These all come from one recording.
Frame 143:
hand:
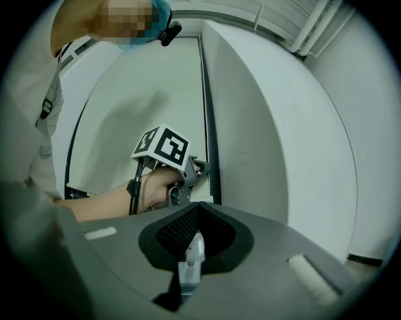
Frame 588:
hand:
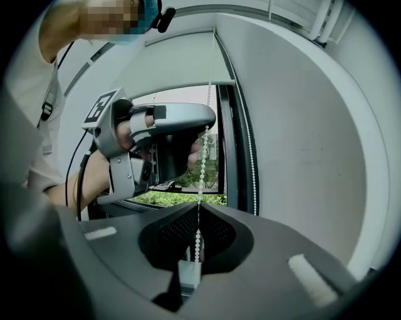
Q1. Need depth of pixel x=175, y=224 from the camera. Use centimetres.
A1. The camera sees pixel x=175, y=224 at a depth of 6.5 centimetres.

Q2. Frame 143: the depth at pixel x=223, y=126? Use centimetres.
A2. Pixel x=223, y=126 appears at a camera distance of 25.5 centimetres.

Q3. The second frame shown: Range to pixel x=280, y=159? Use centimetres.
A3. From the look of it, pixel x=280, y=159 is 14.3 centimetres from the camera.

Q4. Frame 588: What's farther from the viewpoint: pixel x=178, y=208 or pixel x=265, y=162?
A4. Between pixel x=178, y=208 and pixel x=265, y=162, the more distant from the lens is pixel x=265, y=162.

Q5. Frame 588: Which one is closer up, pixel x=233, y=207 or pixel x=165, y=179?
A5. Measured from the camera, the closer of pixel x=233, y=207 and pixel x=165, y=179 is pixel x=165, y=179.

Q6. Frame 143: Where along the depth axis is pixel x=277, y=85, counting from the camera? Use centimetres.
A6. The distance between the camera and pixel x=277, y=85 comes out to 9.4 centimetres.

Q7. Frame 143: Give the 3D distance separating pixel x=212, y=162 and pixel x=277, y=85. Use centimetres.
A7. Pixel x=277, y=85 lies at a distance from pixel x=212, y=162 of about 24.4 centimetres.

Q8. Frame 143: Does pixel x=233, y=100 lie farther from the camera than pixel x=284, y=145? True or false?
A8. true

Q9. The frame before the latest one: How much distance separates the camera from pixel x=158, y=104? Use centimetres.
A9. The depth of pixel x=158, y=104 is 30.8 centimetres.

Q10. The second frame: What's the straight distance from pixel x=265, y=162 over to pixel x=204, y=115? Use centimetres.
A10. The distance from pixel x=265, y=162 to pixel x=204, y=115 is 18.4 centimetres.

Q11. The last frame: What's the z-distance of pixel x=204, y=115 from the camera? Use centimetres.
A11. Looking through the camera, pixel x=204, y=115 is about 10.9 centimetres away.

